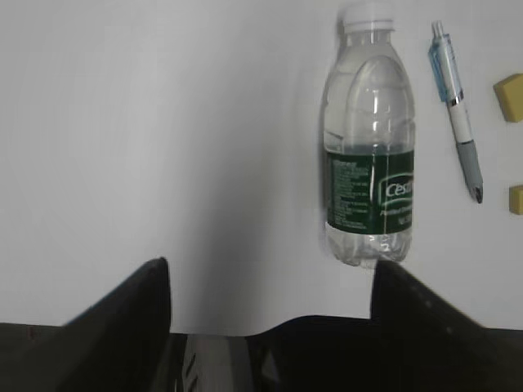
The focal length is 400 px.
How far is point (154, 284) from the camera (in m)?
0.10
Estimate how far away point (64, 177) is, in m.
0.28
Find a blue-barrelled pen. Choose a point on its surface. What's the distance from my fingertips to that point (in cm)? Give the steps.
Where the fingertips would meet: at (269, 287), depth ≈ 12.0 cm
Blue-barrelled pen: at (456, 111), depth ≈ 30.4 cm
Forward = object depth - fingertip depth = 30.4 - 12.0 = 18.4 cm
Right of the fingertips ≈ 14.4 cm
Down from the fingertips ≈ -8.5 cm
Distance = √(forward² + right² + down²) = √(18.4² + 14.4² + (-8.5)²) = 24.9 cm
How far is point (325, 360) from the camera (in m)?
0.35
